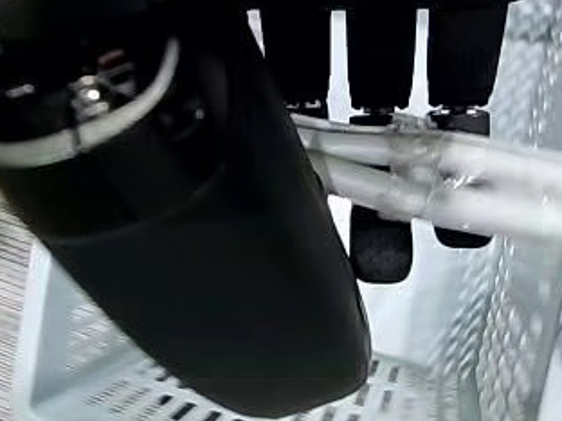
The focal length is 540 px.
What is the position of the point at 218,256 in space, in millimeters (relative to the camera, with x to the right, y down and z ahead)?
(-6, 5, 57)

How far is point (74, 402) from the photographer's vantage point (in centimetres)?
32.6

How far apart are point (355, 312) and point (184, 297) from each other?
26mm

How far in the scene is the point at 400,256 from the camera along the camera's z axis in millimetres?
121

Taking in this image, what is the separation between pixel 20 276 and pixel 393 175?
2.271 feet

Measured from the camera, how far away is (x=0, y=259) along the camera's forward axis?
0.707 meters

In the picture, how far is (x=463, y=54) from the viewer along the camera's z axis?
0.106 m

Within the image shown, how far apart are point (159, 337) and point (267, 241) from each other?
0.018 meters

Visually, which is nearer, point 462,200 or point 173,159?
point 173,159

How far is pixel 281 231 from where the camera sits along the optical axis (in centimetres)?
5.8

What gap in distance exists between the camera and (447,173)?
8.9cm

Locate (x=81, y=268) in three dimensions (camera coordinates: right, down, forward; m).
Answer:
(-0.019, 0.006, 0.056)

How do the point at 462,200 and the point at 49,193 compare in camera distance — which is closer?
the point at 49,193

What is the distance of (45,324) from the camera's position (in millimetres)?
316

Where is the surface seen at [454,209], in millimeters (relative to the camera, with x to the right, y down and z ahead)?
(30, 0, 91)

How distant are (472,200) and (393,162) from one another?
0.051ft

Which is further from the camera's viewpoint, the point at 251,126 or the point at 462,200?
the point at 462,200

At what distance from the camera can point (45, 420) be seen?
308 mm

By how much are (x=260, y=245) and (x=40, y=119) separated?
0.93 inches

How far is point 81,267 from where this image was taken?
0.184 ft

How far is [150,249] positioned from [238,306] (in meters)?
0.014
